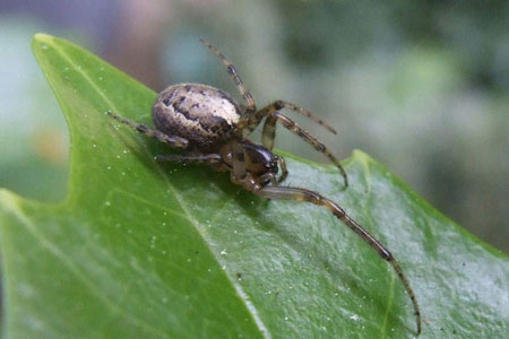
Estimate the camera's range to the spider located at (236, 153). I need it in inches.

~1.9 inches

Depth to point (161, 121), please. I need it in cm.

~4.5 centimetres

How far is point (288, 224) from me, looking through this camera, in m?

~0.041 metres

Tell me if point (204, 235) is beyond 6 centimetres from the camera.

No

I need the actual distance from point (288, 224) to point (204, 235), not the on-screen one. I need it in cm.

~0.5 centimetres

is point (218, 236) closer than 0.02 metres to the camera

No

